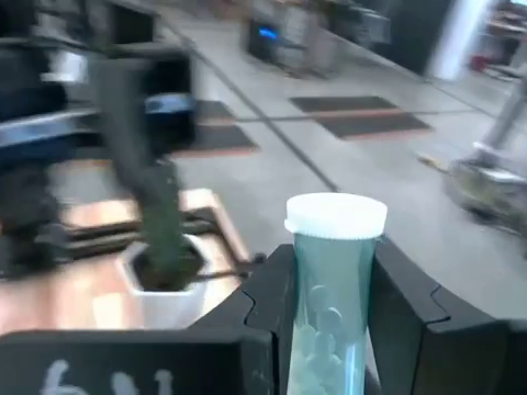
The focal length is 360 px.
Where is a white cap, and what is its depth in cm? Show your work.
Location: (326, 215)
Opposite edges: (288, 212), (384, 220)
Span in pixels = √((384 - 288)² + (220 - 212)²) = 96 px
Physical span ≈ 2.6 cm
Depth = focal length × physical span / span in pixels = 360 × 2.6 / 96 = 9.8 cm
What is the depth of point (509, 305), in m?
2.096
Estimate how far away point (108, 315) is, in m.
0.629
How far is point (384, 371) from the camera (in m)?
0.083
